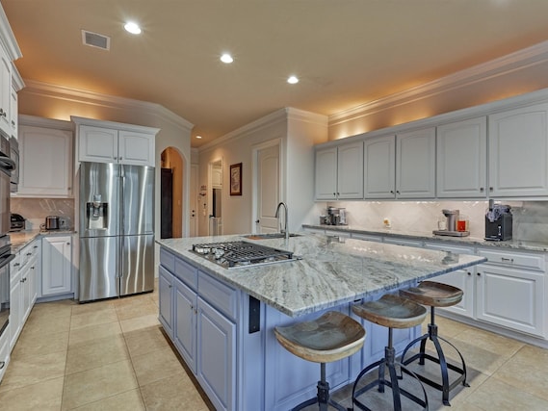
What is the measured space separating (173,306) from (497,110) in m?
3.51

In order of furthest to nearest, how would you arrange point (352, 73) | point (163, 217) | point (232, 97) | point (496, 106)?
point (163, 217) → point (232, 97) → point (352, 73) → point (496, 106)

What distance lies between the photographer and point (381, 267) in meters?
1.69

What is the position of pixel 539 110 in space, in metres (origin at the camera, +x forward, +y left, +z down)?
(2.59, -2.36, -0.85)

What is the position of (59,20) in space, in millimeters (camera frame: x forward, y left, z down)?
(2428, 1824, -1571)

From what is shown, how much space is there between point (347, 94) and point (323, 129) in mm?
1072

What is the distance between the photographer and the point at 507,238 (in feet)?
9.42

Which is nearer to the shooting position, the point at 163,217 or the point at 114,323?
the point at 114,323

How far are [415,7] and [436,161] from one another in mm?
1686

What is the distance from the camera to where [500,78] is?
10.2ft

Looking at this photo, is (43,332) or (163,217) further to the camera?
(163,217)

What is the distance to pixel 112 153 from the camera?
3710mm

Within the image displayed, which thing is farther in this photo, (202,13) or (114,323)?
(114,323)

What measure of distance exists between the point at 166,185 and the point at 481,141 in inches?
232

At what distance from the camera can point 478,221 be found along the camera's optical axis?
329 cm

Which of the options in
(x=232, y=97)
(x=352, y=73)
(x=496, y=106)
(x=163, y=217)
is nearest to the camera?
(x=496, y=106)

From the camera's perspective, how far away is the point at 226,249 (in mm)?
2064

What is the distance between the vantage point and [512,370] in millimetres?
2183

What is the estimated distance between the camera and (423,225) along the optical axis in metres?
3.83

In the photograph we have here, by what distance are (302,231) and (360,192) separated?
1177 mm

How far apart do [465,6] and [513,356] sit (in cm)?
281

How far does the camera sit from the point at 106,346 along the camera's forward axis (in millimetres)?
2504

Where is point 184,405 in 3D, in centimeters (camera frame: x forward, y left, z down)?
(177, 55, 123)
